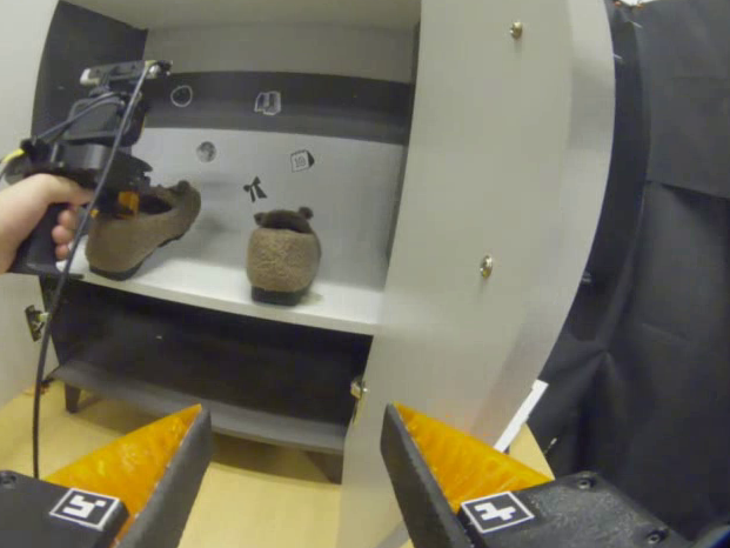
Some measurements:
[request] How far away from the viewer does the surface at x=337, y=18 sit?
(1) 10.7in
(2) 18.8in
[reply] 2
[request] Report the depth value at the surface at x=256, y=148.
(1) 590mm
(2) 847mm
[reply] 1
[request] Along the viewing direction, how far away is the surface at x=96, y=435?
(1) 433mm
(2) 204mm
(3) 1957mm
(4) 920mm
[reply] 1
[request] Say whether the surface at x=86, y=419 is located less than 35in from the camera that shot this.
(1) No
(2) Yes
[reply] 2
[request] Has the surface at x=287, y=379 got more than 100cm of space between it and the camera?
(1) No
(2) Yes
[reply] 1
